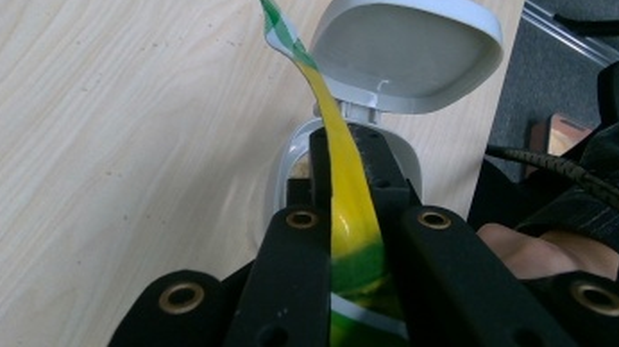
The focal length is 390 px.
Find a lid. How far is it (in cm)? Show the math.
Pixel: (405, 47)
Endpoints: (318, 24), (490, 72)
Size in pixels = √((490 - 318)² + (72 - 24)²) = 179 px
Physical size ≈ 7.4 cm
Distance = focal length × physical size / size in pixels = 390 × 7.4 / 179 = 16.1 cm
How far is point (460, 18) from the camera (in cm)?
13.6
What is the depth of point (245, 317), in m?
0.051
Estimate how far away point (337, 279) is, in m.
0.072
